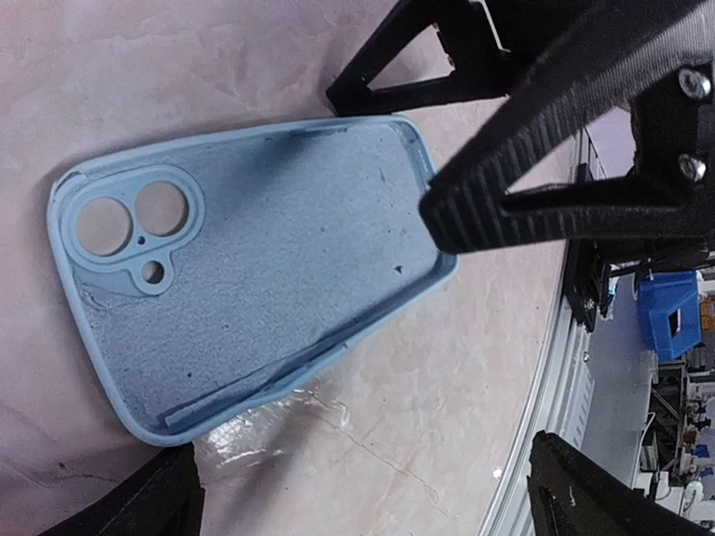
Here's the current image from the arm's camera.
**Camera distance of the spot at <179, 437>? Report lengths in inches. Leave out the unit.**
3.6

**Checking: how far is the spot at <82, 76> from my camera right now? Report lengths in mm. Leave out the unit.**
88

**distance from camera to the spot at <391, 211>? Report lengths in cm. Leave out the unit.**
16.6

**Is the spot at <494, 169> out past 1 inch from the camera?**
yes

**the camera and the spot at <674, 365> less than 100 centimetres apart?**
no

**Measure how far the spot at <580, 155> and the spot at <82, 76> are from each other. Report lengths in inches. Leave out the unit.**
19.2

